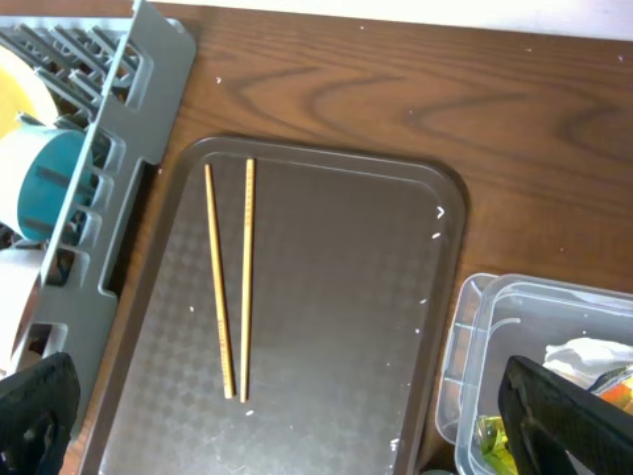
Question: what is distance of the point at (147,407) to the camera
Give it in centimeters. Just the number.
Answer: 41

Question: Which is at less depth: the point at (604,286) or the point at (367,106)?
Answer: point at (604,286)

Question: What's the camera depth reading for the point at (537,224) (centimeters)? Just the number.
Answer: 38

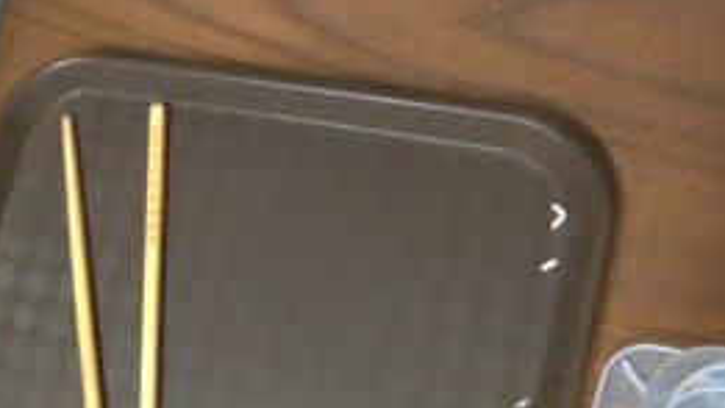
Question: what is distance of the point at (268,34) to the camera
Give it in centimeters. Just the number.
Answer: 45

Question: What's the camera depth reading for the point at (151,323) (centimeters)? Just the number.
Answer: 42

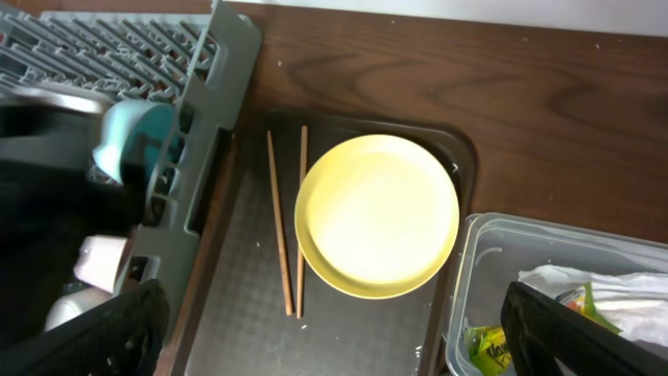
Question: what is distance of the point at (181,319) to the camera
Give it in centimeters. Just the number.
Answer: 44

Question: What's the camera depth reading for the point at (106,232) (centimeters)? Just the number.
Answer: 28

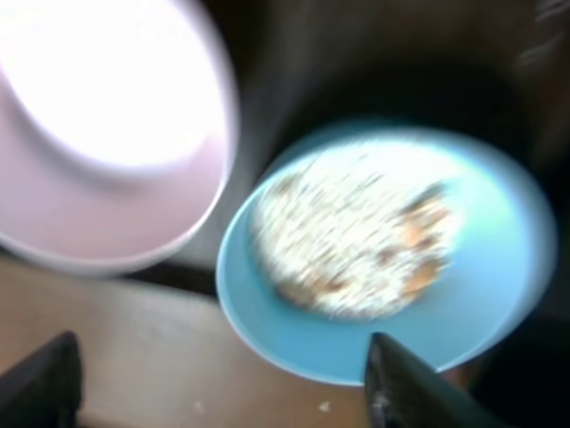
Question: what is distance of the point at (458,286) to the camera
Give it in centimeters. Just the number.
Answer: 20

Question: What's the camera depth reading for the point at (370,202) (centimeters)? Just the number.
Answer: 19

